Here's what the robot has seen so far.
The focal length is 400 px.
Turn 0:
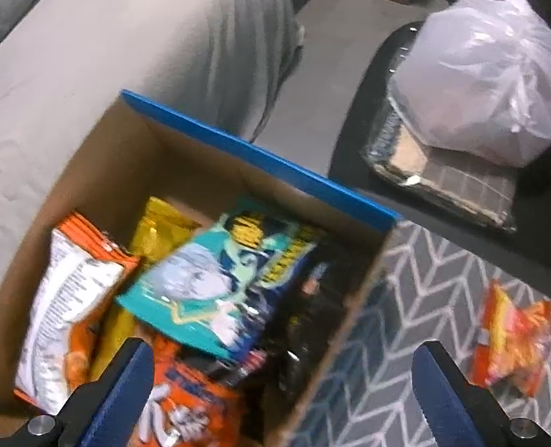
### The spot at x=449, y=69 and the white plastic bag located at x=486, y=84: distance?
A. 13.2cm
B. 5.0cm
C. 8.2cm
B. 5.0cm

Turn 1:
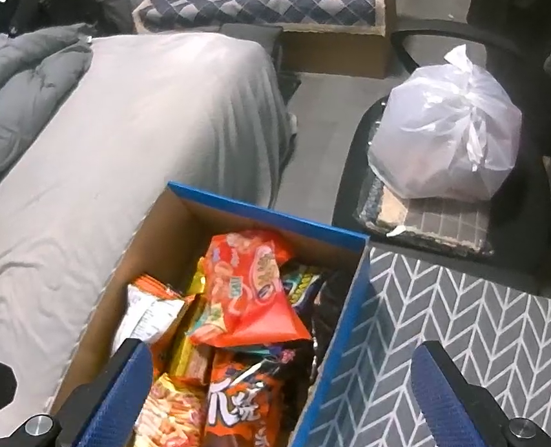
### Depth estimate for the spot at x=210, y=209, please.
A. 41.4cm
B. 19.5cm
A. 41.4cm

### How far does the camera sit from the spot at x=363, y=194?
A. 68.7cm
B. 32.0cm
A. 68.7cm

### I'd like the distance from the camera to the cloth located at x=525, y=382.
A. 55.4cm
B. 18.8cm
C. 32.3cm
C. 32.3cm

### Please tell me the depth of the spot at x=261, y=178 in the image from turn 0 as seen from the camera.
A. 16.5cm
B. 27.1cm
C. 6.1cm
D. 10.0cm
B. 27.1cm

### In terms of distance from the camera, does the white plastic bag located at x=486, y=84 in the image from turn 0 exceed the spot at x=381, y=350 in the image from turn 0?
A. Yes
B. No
A. Yes

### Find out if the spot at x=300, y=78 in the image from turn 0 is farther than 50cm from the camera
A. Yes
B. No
A. Yes

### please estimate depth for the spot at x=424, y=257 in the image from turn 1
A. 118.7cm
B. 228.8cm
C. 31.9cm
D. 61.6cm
D. 61.6cm

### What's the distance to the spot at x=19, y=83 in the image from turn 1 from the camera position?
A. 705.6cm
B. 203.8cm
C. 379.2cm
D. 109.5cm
D. 109.5cm

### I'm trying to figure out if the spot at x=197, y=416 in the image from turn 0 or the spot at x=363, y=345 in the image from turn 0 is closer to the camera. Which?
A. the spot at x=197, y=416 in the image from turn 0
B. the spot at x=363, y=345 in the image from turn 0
A. the spot at x=197, y=416 in the image from turn 0

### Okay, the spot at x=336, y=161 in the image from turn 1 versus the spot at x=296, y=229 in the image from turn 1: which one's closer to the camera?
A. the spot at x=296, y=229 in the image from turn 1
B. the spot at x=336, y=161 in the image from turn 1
A. the spot at x=296, y=229 in the image from turn 1

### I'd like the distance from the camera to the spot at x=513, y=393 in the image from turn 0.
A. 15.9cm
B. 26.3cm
B. 26.3cm

